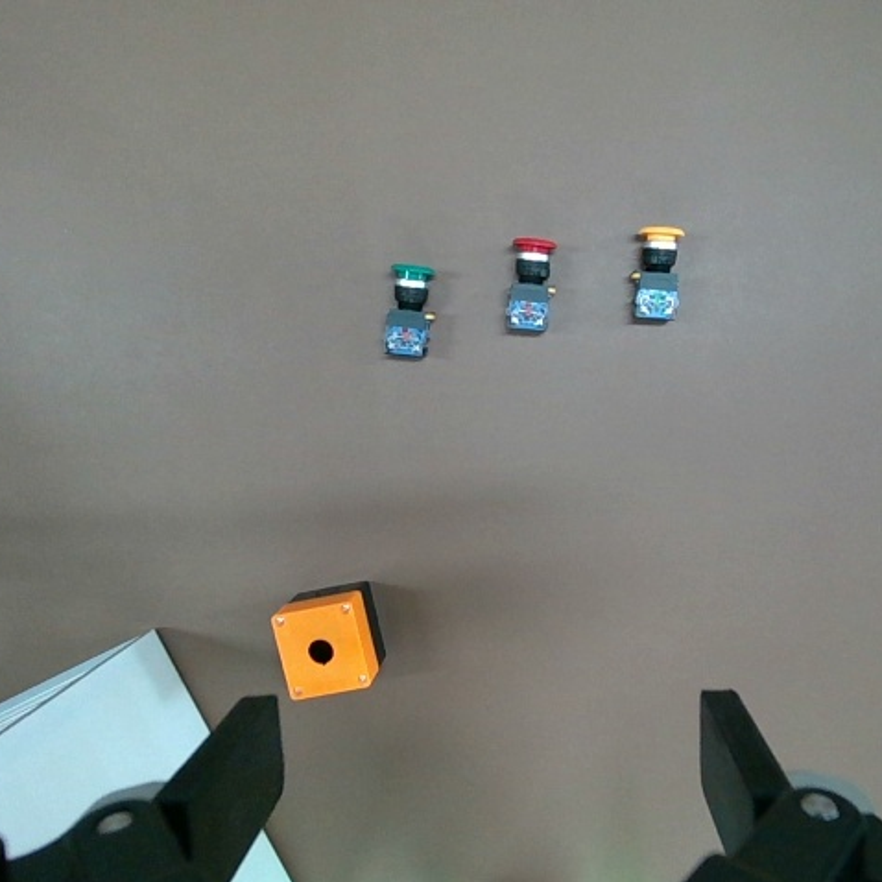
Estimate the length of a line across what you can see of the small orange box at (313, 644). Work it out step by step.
Physical span ≈ 8.5 cm
Opposite edges: (279, 652), (378, 631)
Span in pixels = √((378 - 279)² + (652 - 631)²) = 101 px
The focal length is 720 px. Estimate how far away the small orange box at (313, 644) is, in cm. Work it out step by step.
Distance from the camera = focal length · physical span / span in pixels = 720 · 8.5 / 101 = 60.6 cm
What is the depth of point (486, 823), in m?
0.69
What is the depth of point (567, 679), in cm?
67.6
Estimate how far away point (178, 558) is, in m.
0.67
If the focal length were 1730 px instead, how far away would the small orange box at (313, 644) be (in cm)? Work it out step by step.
Distance from the camera = focal length · physical span / span in pixels = 1730 · 8.5 / 101 = 145.6 cm
